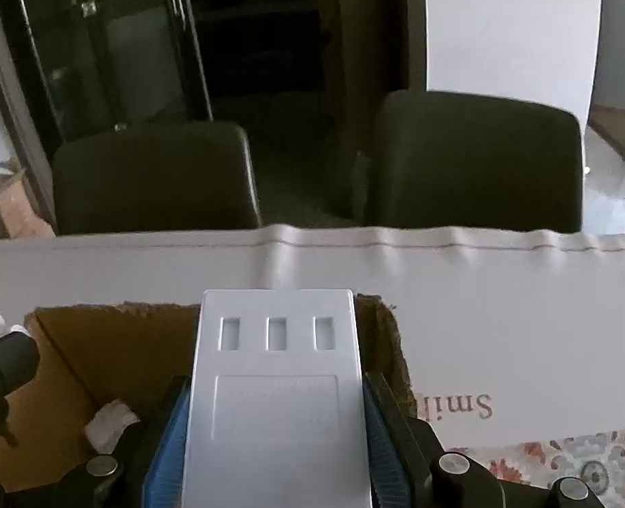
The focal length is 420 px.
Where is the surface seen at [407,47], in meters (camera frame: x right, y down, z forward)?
(0.292, -0.615, 1.125)

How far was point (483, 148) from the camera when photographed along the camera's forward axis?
635mm

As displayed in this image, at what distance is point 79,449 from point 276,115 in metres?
1.539

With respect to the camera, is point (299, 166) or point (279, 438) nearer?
point (279, 438)

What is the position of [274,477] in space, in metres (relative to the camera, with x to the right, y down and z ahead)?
(-0.009, 0.055, 0.092)

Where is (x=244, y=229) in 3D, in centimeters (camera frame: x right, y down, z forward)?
(-9.6, -3.6, 59.3)

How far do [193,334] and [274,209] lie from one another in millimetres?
1552

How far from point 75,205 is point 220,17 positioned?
1098 mm

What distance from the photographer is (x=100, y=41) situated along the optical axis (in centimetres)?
122.4

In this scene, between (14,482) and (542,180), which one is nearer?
(14,482)

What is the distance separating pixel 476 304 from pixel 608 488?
0.236 meters

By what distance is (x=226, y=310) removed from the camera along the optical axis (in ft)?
0.404

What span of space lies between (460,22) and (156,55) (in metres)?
0.995

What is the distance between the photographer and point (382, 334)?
228 mm

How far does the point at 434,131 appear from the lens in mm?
644

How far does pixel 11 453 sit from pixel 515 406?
38.8 centimetres

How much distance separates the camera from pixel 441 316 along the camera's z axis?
1.350 ft

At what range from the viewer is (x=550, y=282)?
43.6cm

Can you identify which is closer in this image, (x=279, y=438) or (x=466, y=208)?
(x=279, y=438)

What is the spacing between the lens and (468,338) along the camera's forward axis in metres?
0.386

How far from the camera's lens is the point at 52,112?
1.384 metres

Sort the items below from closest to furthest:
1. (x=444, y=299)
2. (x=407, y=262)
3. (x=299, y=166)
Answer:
(x=444, y=299)
(x=407, y=262)
(x=299, y=166)

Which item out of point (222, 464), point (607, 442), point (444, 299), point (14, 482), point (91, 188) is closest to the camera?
point (222, 464)
